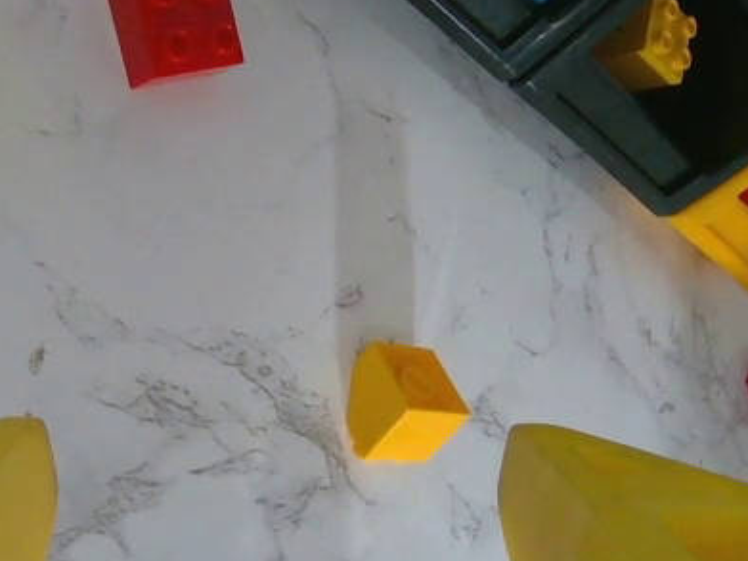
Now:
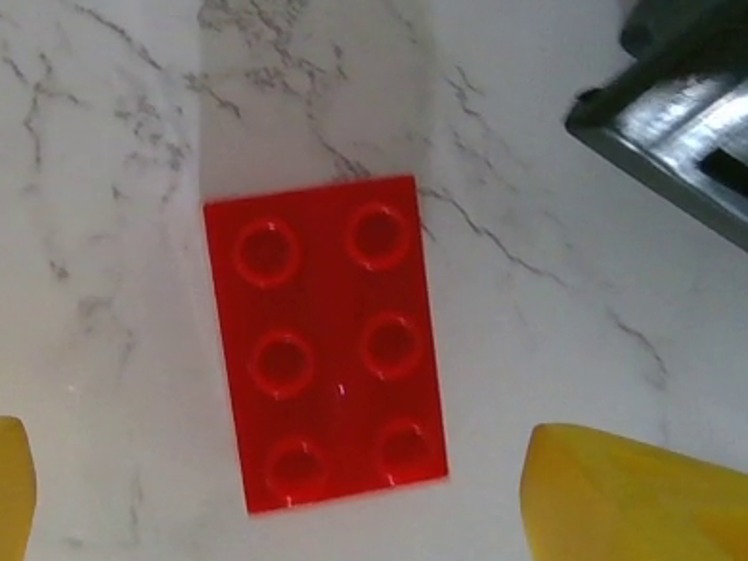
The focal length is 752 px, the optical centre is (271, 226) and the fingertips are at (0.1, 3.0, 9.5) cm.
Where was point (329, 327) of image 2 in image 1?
out of view
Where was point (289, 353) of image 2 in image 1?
out of view
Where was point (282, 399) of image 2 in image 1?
[167, 7]
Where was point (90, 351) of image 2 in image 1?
[42, 18]
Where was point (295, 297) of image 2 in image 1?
out of view
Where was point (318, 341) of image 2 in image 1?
out of view
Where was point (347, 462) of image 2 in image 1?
[200, 44]
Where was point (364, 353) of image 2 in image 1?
out of view
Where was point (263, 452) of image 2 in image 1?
[161, 37]
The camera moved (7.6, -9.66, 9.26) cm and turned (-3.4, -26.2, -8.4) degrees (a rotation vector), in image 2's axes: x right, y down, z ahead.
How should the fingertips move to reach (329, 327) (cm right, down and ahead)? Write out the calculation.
Match in image 1: out of view, so can't triangulate
Estimated depth ≈ 10.9 cm
Right of the camera = (x - centre x) * depth / focal length = (329 - 271) * 10.9 / 752 = 0.8 cm
Down from the camera = (y - centre y) * depth / focal length = (327 - 226) * 10.9 / 752 = 1.5 cm
From the fingertips = (right, down, depth) - fingertips = (0.8, 1.5, 10.9) - (0.1, 3.0, 9.5) = (0.7, -1.5, 1.4) cm
Would the fingertips close on that exact spot? no
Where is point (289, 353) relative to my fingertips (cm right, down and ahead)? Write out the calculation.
Match in image 1: out of view, so can't triangulate
Estimated depth ≈ 10.9 cm
Right of the camera = (x - centre x) * depth / focal length = (289 - 271) * 10.9 / 752 = 0.3 cm
Down from the camera = (y - centre y) * depth / focal length = (353 - 226) * 10.9 / 752 = 1.8 cm
From the fingertips = (right, down, depth) - fingertips = (0.3, 1.8, 10.9) - (0.1, 3.0, 9.5) = (0.2, -1.2, 1.4) cm
Would the fingertips close on that exact spot? no
